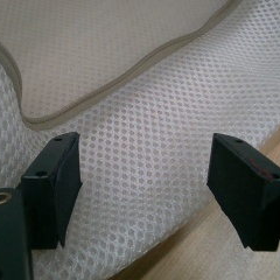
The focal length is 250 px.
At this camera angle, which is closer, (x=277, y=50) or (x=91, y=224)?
(x=91, y=224)

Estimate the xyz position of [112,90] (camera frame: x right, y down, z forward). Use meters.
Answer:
(-0.016, -0.028, 0.144)

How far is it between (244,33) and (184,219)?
14.4cm

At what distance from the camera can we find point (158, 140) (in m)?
0.13

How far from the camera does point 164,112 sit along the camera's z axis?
5.58 inches

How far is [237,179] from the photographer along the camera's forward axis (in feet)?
0.27

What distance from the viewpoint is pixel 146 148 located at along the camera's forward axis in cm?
12.9

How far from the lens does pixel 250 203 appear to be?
75 millimetres

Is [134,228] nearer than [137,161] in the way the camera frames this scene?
Yes

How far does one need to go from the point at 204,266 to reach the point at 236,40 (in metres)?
0.15

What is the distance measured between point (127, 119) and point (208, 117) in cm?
4.2

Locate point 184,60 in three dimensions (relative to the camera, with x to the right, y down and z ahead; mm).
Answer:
(28, -51, 164)

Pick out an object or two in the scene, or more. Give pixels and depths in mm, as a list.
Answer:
- beige zipper (48, 119): 124 mm

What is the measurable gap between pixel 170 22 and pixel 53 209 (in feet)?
0.52

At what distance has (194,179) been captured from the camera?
4.06 inches

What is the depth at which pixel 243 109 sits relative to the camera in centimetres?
14.1

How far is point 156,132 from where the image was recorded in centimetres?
13.5

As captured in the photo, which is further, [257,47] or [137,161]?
[257,47]
